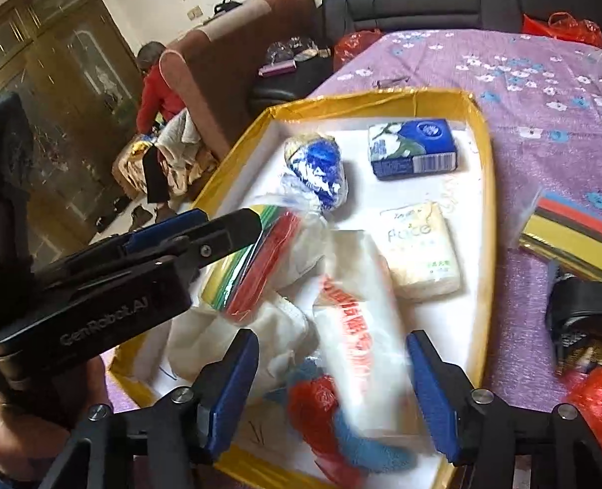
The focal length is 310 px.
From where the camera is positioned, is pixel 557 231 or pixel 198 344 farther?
pixel 198 344

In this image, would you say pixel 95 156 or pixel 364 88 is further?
pixel 95 156

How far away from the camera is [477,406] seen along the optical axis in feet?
0.215

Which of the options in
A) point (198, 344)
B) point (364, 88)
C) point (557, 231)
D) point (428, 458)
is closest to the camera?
point (428, 458)

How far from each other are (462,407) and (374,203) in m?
0.184

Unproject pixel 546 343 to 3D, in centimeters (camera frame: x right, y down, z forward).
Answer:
(13.7, 5.6, 12.6)

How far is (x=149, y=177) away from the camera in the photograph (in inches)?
69.06

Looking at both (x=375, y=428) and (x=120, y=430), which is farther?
(x=375, y=428)

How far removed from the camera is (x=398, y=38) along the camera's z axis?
49.7 centimetres

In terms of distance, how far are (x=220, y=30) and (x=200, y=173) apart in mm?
756

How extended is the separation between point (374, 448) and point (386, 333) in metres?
0.056

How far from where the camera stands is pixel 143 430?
65mm

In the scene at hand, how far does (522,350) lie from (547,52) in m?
0.514

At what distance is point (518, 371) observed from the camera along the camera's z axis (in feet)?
0.411

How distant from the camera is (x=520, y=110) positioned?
0.249m

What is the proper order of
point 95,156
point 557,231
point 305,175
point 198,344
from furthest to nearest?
point 95,156 → point 305,175 → point 198,344 → point 557,231

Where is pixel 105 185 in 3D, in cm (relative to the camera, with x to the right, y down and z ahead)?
(-193.3, -58.9, 254.4)

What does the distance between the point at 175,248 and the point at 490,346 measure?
16.8 centimetres

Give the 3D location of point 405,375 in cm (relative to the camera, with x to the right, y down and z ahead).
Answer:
(3.9, 4.9, 10.3)

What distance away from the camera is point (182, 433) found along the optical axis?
0.063 meters

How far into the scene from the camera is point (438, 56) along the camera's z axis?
1.314ft

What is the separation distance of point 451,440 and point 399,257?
0.123 m

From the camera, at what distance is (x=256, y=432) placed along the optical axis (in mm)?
160
